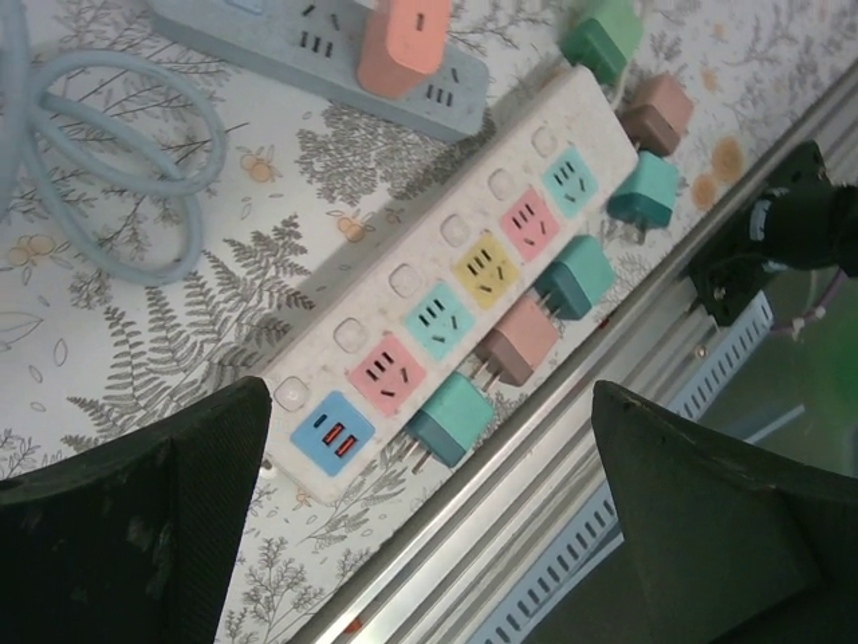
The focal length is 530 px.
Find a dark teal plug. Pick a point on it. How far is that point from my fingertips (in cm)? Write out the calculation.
Where the fingertips would meet: at (428, 389), depth ≈ 14.9 cm
Dark teal plug: at (641, 201), depth ≈ 36.7 cm
Forward = object depth - fingertip depth = 36.7 - 14.9 = 21.8 cm
Right of the fingertips ≈ 15.2 cm
Down from the fingertips ≈ -10.4 cm
Total distance = √(forward² + right² + down²) = √(21.8² + 15.2² + (-10.4)²) = 28.5 cm
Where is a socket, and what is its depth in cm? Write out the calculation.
Location: (439, 321)
Edge pixels: (419, 341), (460, 301)
Span in the image = √((460 - 419)² + (341 - 301)²) = 57 px
Real span ≈ 3.4 cm
Depth = focal length · real span / span in the image = 530 · 3.4 / 57 = 31.6 cm
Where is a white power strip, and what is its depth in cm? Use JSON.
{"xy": [362, 369], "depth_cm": 27.8}
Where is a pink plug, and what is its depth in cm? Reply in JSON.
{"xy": [406, 30], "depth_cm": 23.1}
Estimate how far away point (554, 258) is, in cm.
34.5
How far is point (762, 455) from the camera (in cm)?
8.9
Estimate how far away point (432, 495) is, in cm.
34.1
